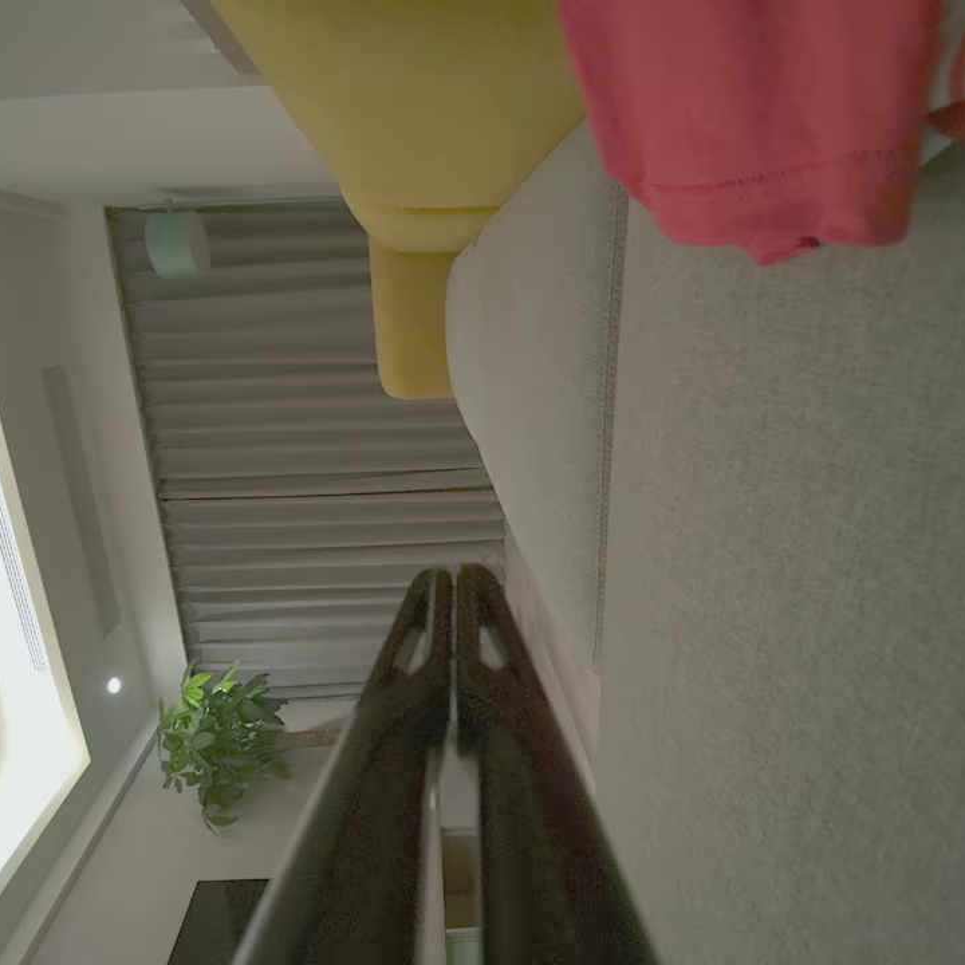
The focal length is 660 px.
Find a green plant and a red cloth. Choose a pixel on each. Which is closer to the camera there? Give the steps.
Green plant: pixel (216, 732), depth ≈ 330.9 cm
Red cloth: pixel (764, 102), depth ≈ 15.9 cm
Compare the depths: 15.9 < 330.9
Answer: red cloth
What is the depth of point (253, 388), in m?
3.610
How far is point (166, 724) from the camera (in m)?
3.502
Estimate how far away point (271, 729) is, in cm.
352.7
